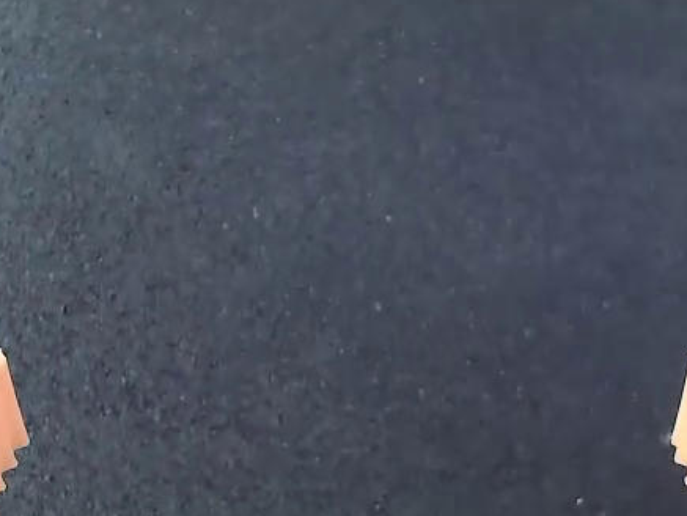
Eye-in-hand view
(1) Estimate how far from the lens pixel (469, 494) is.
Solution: 232mm
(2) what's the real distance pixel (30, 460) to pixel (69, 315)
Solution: 47mm
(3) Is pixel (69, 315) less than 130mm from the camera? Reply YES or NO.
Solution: NO
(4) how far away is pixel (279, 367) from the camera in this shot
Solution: 246mm
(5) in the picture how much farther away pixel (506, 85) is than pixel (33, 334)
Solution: 60mm
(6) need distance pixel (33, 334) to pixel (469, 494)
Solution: 135mm
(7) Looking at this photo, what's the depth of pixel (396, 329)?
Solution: 255mm
